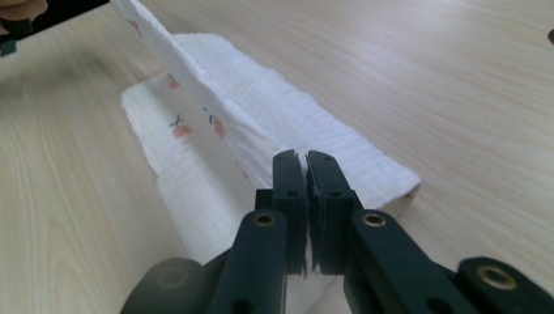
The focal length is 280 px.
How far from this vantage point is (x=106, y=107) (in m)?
0.295

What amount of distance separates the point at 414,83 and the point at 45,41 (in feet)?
1.658

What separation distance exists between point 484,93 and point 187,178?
249mm

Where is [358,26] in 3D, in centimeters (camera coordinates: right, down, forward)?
(9.2, -14.5, 31.3)

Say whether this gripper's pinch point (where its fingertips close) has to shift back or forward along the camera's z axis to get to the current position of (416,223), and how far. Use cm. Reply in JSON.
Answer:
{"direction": "forward", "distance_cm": 6.4}

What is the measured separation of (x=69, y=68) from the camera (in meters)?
0.358

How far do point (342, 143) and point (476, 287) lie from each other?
164 mm

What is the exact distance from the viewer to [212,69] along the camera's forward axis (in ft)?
0.922

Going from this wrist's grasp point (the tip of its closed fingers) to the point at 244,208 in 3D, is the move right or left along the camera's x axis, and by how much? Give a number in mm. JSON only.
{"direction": "left", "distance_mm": 31}

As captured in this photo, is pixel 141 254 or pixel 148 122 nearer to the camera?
pixel 141 254

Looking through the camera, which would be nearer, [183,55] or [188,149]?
[183,55]

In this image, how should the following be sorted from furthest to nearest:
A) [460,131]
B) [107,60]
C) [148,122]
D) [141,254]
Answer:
1. [107,60]
2. [148,122]
3. [460,131]
4. [141,254]

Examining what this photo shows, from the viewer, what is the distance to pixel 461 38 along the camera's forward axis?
275 millimetres

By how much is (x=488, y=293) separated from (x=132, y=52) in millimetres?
406

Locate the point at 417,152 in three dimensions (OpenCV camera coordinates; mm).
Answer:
(104, -4, 207)

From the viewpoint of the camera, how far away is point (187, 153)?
0.238 meters

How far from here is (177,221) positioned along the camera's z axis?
20.0cm

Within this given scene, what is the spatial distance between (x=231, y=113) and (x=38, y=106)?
0.290m

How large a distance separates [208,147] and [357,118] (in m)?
0.126

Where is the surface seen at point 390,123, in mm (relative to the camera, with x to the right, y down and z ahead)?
(91, -27, 226)

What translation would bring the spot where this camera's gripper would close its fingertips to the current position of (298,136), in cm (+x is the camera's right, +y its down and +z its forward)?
(0.9, -2.4, 10.8)

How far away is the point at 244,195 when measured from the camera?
0.205 m

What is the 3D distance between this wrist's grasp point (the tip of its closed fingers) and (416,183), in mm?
105

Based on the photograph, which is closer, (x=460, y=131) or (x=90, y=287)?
(x=90, y=287)

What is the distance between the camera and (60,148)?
267 mm

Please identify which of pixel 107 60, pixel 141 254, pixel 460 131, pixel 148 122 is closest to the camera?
pixel 141 254

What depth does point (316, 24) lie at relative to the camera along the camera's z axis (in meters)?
0.330
